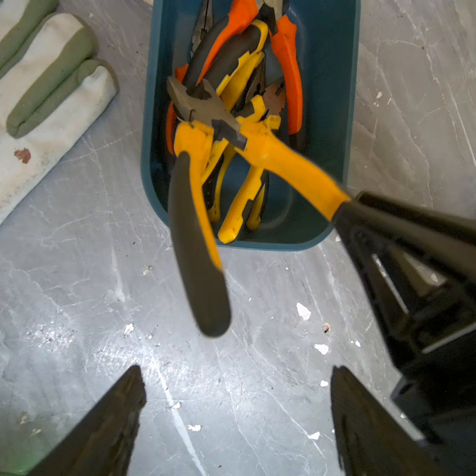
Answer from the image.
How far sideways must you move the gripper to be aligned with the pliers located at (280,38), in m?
0.040 metres to the right, approximately.
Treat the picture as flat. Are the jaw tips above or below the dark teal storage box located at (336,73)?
The jaw tips appear below the dark teal storage box located at (336,73) in the picture.
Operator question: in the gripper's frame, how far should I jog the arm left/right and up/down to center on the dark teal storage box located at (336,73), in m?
Go 0.089 metres to the right and 0.098 metres up.
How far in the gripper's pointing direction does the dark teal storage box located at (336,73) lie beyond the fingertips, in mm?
Roughly 203 millimetres ahead of the tips.
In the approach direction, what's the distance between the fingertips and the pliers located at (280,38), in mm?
I'd say 211 millimetres.
